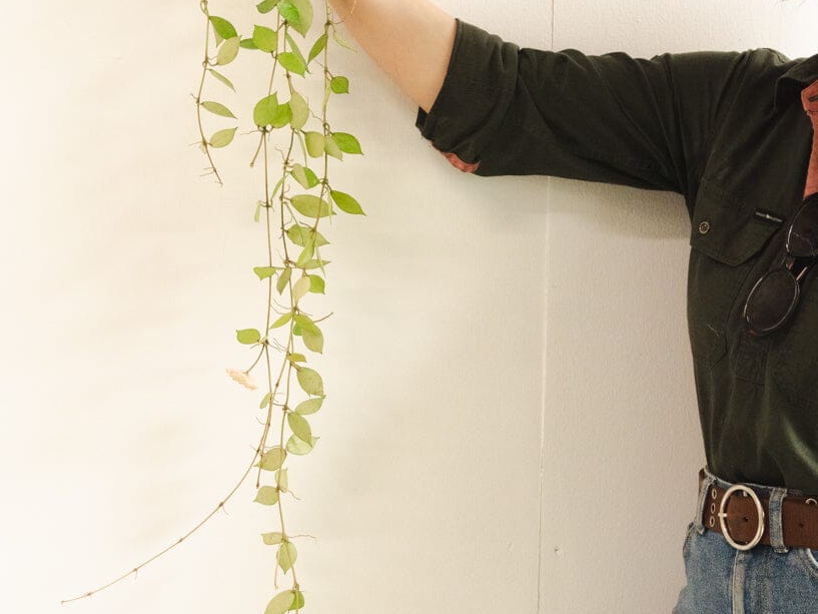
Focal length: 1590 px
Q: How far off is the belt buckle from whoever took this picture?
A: The range from the camera to the belt buckle is 154 centimetres.
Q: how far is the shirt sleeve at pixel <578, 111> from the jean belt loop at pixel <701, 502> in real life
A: Measured in 3D, the distance from the jean belt loop at pixel <701, 502> to the shirt sleeve at pixel <578, 111> is 40 centimetres.
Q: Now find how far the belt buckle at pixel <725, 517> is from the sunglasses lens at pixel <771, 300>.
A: Taking depth into account, the sunglasses lens at pixel <771, 300> and the belt buckle at pixel <725, 517> are 21 centimetres apart.
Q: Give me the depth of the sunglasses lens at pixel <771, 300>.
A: From the viewpoint of this photo, the sunglasses lens at pixel <771, 300> is 153 centimetres away.
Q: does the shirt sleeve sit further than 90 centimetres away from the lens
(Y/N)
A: Y
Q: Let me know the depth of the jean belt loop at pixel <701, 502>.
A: The estimated depth of the jean belt loop at pixel <701, 502> from the camera is 157 centimetres.
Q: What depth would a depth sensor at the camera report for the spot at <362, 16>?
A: The spot at <362, 16> is at a depth of 162 centimetres.
